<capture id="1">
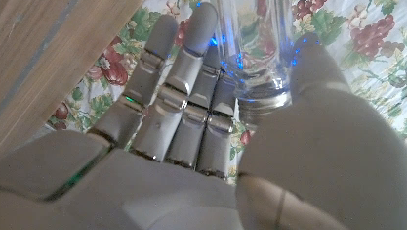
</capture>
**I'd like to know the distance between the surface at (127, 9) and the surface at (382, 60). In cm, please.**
Approx. 58 centimeters

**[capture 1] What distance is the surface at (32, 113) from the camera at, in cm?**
Approx. 48 centimeters

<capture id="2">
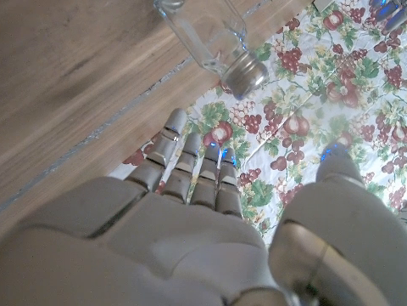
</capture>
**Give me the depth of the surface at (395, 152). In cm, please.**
Approx. 57 centimeters

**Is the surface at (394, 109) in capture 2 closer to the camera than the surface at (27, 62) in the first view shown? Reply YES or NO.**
NO

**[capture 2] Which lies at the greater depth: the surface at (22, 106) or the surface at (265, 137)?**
The surface at (265, 137)

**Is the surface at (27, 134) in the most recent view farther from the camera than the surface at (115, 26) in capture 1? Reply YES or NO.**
NO

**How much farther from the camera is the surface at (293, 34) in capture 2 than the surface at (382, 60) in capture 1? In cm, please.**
8 centimeters

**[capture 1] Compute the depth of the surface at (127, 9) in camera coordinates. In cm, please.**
Approx. 45 centimeters

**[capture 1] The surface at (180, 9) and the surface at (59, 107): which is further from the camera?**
The surface at (59, 107)

